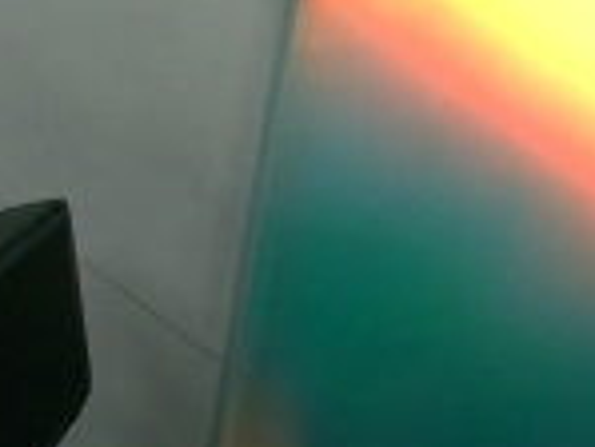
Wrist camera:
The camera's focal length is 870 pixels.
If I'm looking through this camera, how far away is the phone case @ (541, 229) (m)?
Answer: It's 0.126 m away.
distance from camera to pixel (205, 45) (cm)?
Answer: About 13.4 cm.
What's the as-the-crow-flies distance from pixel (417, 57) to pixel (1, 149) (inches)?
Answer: Around 2.6 in.
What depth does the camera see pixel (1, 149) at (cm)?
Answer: 14.1 cm or so.
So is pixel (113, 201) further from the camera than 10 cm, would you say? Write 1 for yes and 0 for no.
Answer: 1
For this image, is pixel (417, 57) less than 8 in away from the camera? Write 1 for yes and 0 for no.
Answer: 1
